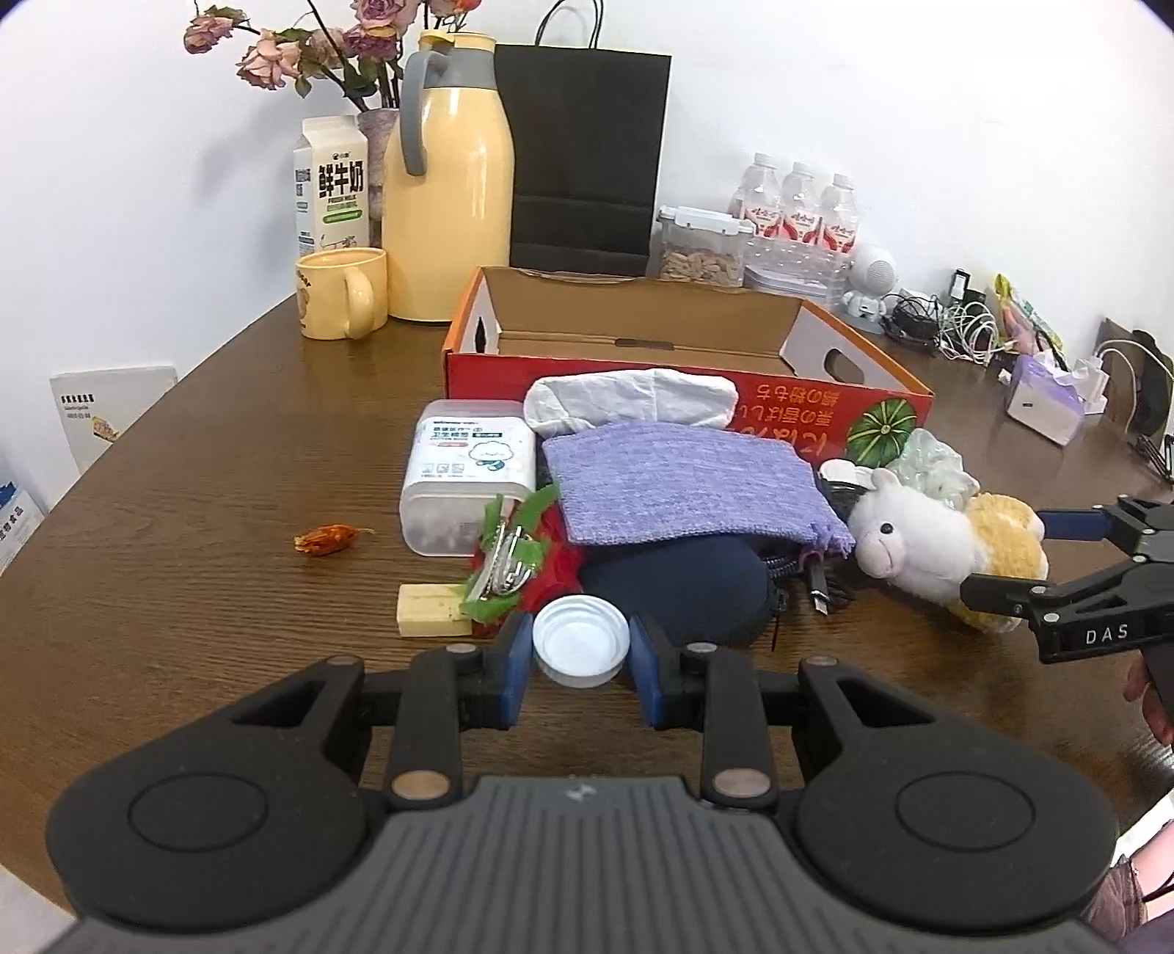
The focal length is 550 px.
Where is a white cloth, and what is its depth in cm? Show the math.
Pixel: (632, 397)
Edges: (524, 406), (738, 396)
Span in pixels = √((738 - 524)² + (406 - 396)²) = 214 px
Actual span ≈ 11.4 cm
Distance from the camera = focal length × actual span / span in pixels = 550 × 11.4 / 214 = 29.3 cm
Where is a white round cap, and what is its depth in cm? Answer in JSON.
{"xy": [582, 641], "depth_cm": 14.6}
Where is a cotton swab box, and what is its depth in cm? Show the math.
Pixel: (470, 470)
Edges: (403, 477), (536, 480)
Span in pixels = √((536 - 403)² + (480 - 477)²) = 133 px
Actual span ≈ 6.2 cm
Distance from the camera = focal length × actual span / span in pixels = 550 × 6.2 / 133 = 25.6 cm
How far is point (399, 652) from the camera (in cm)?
21.0
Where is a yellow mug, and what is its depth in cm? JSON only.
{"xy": [342, 292], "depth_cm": 45.4}
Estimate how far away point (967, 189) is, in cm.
64.7
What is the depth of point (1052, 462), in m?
0.445
